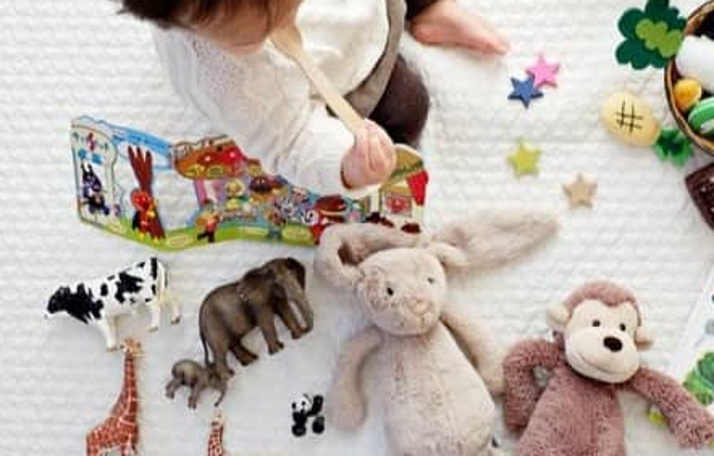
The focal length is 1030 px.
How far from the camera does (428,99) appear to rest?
1044mm

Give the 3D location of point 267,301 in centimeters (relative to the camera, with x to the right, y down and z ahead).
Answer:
(-9, 7, 102)

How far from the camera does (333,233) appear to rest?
1011 mm

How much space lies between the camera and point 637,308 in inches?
39.8

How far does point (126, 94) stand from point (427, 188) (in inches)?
12.9

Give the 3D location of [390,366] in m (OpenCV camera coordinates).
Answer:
(0.03, 0.13, 1.01)

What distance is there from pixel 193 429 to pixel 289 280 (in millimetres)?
185

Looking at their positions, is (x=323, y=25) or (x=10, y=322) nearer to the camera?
(x=323, y=25)

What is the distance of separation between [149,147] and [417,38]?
0.29 metres

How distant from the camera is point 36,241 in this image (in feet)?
3.60

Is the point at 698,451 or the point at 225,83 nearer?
the point at 225,83

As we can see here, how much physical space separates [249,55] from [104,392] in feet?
1.52

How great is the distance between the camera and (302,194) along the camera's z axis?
3.35ft

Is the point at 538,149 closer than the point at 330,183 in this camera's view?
No

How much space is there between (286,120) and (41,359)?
43 centimetres

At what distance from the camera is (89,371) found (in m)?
1.09

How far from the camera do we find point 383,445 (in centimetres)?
104

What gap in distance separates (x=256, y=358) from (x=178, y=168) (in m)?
0.20

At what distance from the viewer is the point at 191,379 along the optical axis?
1035 mm

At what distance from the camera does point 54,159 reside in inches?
43.3

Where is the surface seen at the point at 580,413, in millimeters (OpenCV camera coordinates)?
(214, 177, 986)
